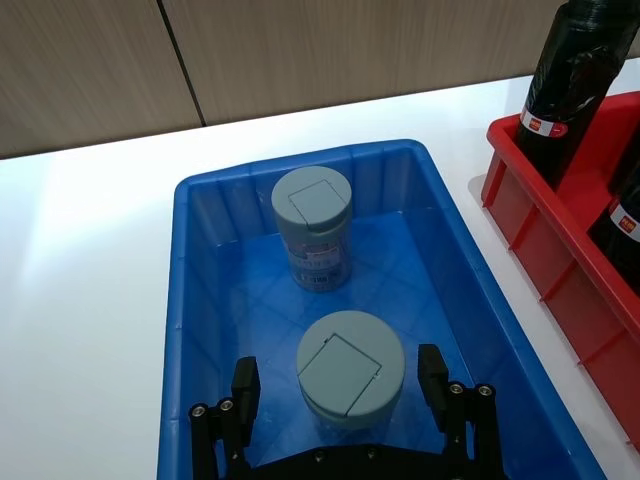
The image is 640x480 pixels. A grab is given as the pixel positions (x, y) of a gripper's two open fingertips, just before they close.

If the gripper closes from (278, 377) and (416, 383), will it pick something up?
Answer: Yes

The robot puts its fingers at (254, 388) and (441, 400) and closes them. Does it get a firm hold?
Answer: Yes

